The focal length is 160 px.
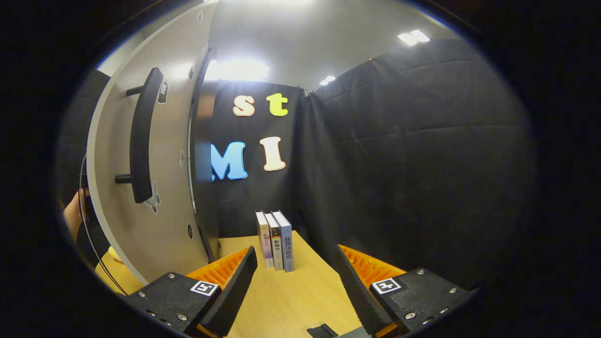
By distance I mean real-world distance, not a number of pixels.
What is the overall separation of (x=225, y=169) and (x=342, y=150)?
78.0 cm

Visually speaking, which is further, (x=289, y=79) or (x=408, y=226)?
(x=289, y=79)

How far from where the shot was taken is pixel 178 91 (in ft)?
0.702

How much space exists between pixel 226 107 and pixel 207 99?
2.131 ft

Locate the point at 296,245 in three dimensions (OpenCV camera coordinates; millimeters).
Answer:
(-16, 446, 725)

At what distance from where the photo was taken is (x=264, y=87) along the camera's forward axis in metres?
1.201

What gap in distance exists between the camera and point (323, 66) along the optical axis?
7.052ft

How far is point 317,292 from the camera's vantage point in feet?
1.241

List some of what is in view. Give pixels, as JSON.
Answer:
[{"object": "wooden table", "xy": [293, 303]}, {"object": "open cabinet door", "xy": [144, 168]}]

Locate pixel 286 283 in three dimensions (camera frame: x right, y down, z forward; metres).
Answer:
(-0.047, 0.473, 0.435)

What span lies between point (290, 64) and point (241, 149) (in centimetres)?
208.3

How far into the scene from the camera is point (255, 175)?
3.506 feet

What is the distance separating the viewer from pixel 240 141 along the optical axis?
41.47 inches

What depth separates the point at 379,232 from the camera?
0.705 metres

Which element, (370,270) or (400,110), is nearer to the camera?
(370,270)

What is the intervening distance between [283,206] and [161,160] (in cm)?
98.9

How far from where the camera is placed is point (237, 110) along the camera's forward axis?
1.063 metres
